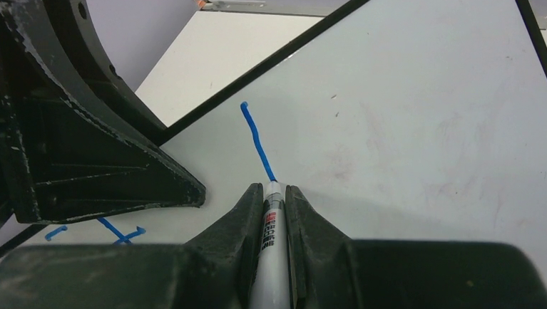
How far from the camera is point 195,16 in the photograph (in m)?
0.725

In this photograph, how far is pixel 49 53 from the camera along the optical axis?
0.121m

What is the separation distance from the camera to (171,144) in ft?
0.573

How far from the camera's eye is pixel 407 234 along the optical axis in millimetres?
193

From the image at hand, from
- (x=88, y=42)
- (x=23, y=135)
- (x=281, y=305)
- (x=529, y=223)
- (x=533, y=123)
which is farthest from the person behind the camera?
(x=529, y=223)

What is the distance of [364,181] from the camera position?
0.601 ft

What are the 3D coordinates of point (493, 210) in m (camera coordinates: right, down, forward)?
(0.139, 0.035, 0.191)

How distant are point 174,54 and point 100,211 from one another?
0.590 metres

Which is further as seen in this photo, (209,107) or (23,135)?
(209,107)

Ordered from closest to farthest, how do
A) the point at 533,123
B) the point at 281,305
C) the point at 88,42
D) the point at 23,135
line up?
the point at 281,305 < the point at 23,135 < the point at 88,42 < the point at 533,123

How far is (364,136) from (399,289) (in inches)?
6.02

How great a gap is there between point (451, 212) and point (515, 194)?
42 millimetres

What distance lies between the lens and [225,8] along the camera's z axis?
2.340ft

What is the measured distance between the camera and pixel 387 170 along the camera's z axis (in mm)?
182

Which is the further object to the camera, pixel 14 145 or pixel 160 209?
pixel 160 209

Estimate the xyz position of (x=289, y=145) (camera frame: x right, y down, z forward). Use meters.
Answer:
(0.009, -0.005, 0.176)

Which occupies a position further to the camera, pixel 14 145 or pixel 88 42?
pixel 88 42

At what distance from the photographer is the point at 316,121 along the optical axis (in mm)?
173

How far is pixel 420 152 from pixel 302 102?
7.6 cm

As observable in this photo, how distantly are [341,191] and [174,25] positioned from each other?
2.332 feet

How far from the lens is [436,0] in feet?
0.506

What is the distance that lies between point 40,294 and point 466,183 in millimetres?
210

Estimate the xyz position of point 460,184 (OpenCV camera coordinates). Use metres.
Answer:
(0.115, 0.019, 0.186)
